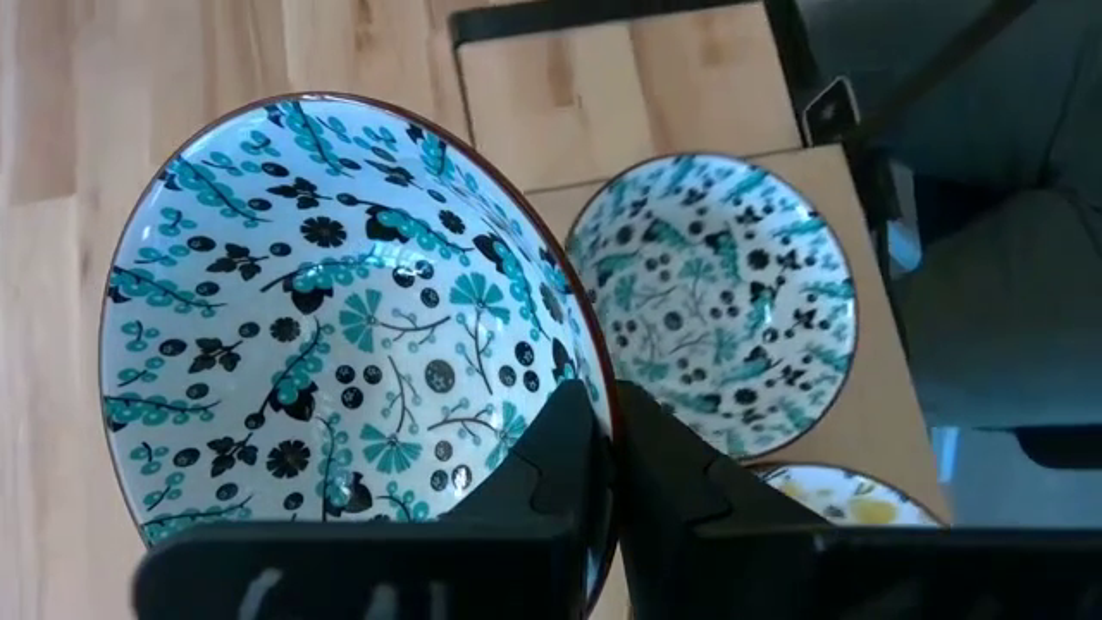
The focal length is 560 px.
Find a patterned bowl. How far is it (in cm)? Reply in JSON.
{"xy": [706, 250], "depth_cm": 26.1}
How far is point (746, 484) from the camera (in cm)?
6.6
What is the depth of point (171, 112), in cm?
33.6
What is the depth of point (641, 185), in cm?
22.4
